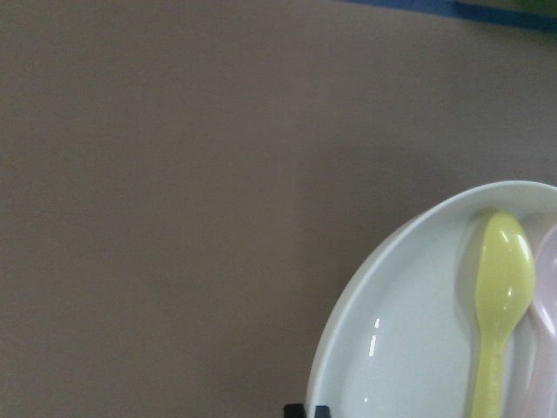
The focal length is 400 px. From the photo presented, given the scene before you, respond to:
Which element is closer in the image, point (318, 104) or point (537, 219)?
point (537, 219)

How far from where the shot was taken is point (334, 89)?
20.4cm

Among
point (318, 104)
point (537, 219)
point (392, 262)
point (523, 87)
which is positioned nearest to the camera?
point (392, 262)

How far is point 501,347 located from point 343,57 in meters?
0.155

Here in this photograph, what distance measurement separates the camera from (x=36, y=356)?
6.91 inches

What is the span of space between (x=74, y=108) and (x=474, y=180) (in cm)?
20.4

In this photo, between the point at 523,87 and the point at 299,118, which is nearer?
the point at 299,118

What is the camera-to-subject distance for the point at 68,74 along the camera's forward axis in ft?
0.583

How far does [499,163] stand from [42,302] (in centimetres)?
24.1

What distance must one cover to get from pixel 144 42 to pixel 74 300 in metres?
0.120

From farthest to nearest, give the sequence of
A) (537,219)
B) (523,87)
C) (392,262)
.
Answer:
(523,87)
(537,219)
(392,262)

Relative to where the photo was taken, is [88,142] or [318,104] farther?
[318,104]

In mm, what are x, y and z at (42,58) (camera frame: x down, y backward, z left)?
(-66, -175, 103)

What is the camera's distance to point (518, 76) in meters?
0.227

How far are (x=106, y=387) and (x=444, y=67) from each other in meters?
0.231

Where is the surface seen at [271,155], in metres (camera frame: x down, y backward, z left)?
(-0.027, -0.197, 0.003)

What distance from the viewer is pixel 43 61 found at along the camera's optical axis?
175mm

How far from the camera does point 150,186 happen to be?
0.609 feet

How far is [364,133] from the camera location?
0.208m

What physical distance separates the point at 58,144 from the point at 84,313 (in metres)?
0.076

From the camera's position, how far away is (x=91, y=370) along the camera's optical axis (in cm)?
18.0

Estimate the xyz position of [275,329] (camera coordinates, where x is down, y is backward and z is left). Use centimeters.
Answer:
(5.7, -19.7, 0.2)

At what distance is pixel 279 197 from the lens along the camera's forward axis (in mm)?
198
